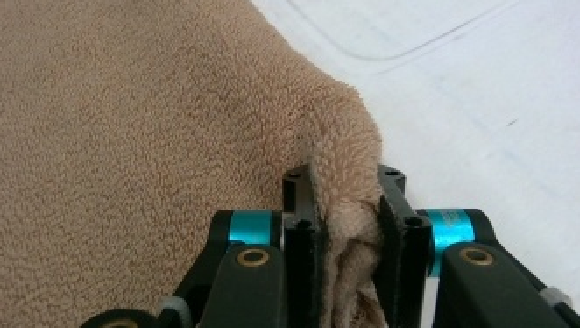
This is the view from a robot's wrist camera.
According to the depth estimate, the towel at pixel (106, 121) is 17 cm from the camera.
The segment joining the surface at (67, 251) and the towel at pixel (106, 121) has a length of 6 cm.
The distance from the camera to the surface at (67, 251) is 13 cm.
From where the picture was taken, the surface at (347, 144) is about 10 cm away.
